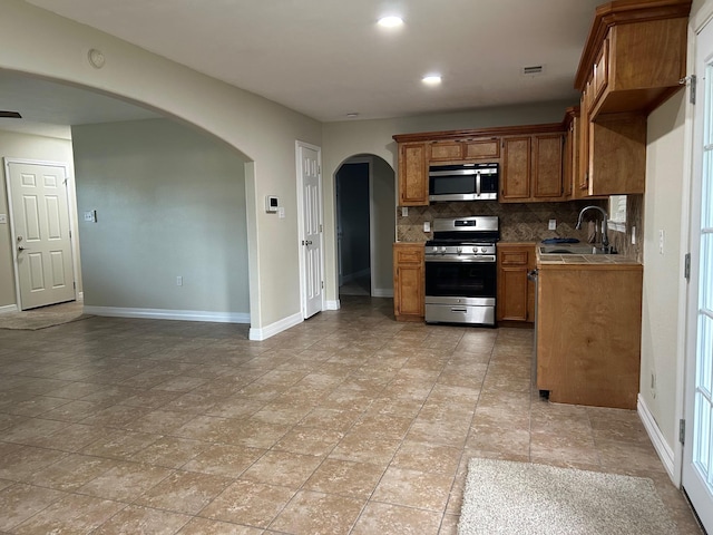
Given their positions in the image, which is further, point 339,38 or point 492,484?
point 339,38

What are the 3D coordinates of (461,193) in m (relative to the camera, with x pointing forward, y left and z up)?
(5.85, -1.22, 0.86)

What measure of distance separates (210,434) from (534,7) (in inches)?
126

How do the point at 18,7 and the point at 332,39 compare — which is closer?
the point at 18,7

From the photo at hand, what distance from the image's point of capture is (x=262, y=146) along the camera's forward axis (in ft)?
17.1

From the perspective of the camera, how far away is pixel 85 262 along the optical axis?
6816 mm

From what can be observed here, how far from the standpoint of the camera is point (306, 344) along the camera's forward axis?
16.4 feet

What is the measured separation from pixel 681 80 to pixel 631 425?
1.91 metres

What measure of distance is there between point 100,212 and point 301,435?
5.11 m

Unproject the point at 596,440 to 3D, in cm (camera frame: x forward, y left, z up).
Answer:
(279, -132, -95)

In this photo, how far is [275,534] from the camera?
2.01m

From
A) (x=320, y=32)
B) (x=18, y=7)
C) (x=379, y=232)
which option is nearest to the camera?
(x=18, y=7)

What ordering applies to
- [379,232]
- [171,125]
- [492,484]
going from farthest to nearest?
[379,232] > [171,125] > [492,484]

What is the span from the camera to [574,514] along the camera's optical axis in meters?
2.07

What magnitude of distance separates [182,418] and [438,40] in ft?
10.2

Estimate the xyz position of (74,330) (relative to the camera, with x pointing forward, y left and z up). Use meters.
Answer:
(5.88, 3.28, -0.73)

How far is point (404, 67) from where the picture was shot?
427cm

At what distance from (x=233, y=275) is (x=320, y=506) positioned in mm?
4235

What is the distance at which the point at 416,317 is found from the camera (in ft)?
19.6

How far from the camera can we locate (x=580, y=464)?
2527mm

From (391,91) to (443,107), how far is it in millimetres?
1049

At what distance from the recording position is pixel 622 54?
2398mm

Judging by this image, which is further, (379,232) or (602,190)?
(379,232)
